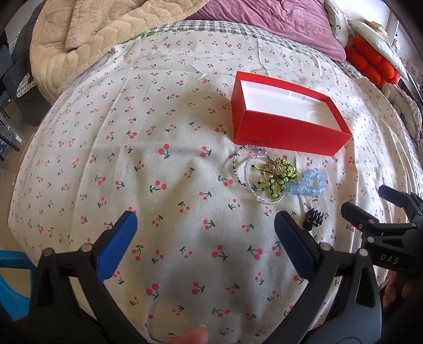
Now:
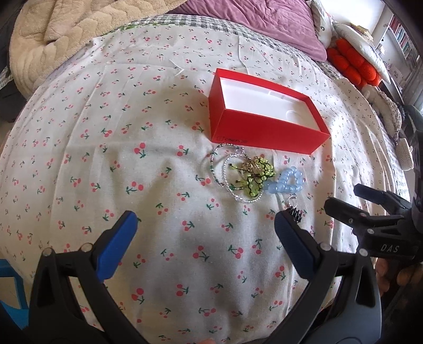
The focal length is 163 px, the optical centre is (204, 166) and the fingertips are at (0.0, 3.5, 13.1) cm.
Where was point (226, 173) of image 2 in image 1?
[248, 174]
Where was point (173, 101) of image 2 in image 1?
[196, 104]
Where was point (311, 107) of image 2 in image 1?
[332, 108]
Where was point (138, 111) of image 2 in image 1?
[163, 114]
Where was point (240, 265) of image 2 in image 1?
[259, 267]
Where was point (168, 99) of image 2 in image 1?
[191, 102]
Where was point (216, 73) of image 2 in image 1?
[237, 76]
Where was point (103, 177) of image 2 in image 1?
[127, 176]
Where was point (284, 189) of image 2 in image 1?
[306, 191]
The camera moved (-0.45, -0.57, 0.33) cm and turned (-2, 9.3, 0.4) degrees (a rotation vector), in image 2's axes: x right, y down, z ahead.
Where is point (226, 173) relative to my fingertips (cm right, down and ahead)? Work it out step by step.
Match in image 1: (248, 174)
Lens distortion: small
Corrected for the turn = (248, 174) rotated by (2, -9.3, -0.4) degrees = (221, 168)
Parallax in x = 221 - 226 = -5 px, too small to triangulate
Depth by eye ≈ 19.0 cm
Right of the camera = (x - centre x) * depth / focal length = (226 - 204) * 19.0 / 163 = 2.6 cm
Down from the camera = (y - centre y) * depth / focal length = (173 - 166) * 19.0 / 163 = 0.8 cm
Offset = (right, down, depth) - fingertips = (2.6, 0.8, 19.0) - (0.0, 3.5, 13.1) = (2.6, -2.7, 5.9) cm
Is that point where the fingertips would close? no
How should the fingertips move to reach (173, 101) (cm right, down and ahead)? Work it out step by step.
Match in image 1: (196, 104)
Lens distortion: small
Corrected for the turn = (196, 104) rotated by (2, -9.3, -0.4) degrees = (168, 96)
Parallax in x = 168 - 173 = -5 px, too small to triangulate
Depth by eye ≈ 21.1 cm
Right of the camera ≈ -4.3 cm
Down from the camera ≈ -9.1 cm
Offset = (right, down, depth) - fingertips = (-4.3, -9.1, 21.1) - (0.0, 3.5, 13.1) = (-4.3, -12.6, 8.0) cm
Is that point where the fingertips would close? no
